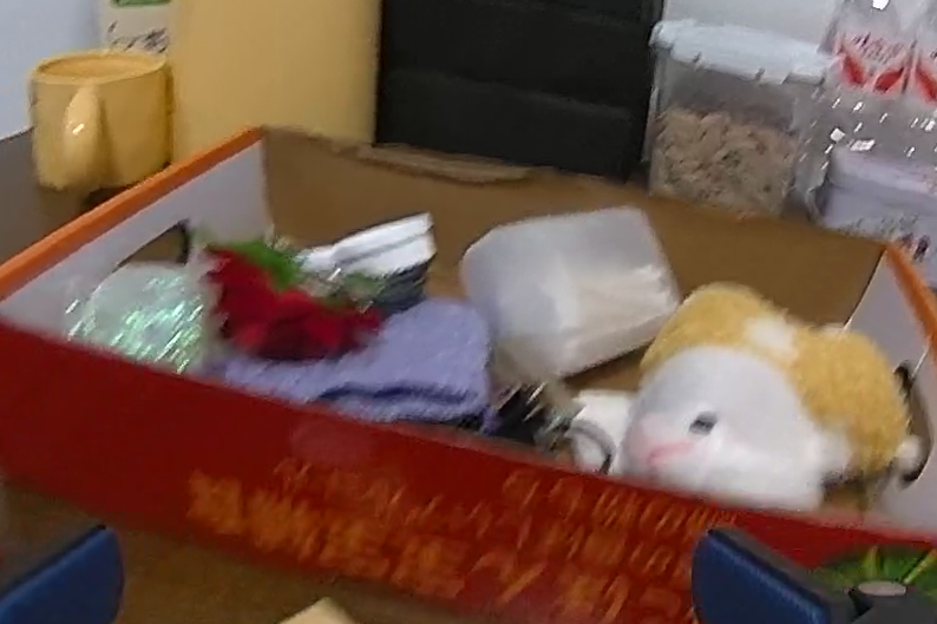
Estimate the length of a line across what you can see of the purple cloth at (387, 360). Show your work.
Physical span: about 9.4 cm
Edges: (215, 360), (489, 360)
Apparent span = 489 - 215 = 274 px
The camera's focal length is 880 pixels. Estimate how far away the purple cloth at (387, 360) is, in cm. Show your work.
Distance = focal length * physical span / apparent span = 880 * 9.4 / 274 = 30.2 cm
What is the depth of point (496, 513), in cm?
22.3
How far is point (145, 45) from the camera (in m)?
0.642
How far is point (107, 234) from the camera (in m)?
0.330
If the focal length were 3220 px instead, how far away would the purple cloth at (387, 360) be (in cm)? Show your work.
Distance = focal length * physical span / apparent span = 3220 * 9.4 / 274 = 110.5 cm
